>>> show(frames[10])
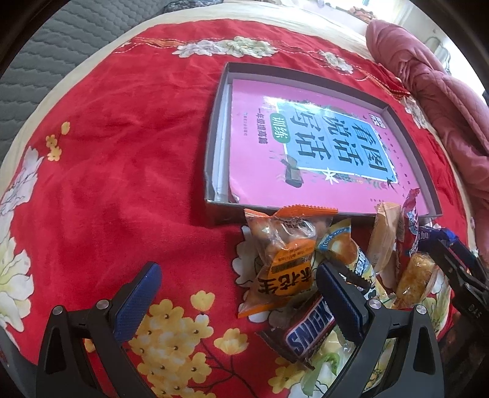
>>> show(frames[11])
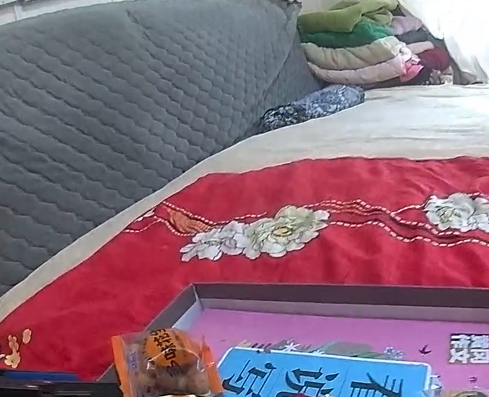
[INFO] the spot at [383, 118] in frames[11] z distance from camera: 100.7 cm
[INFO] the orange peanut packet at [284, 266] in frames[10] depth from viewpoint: 10.3 cm
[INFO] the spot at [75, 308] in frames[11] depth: 44.3 cm
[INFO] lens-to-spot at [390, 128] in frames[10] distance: 23.9 cm
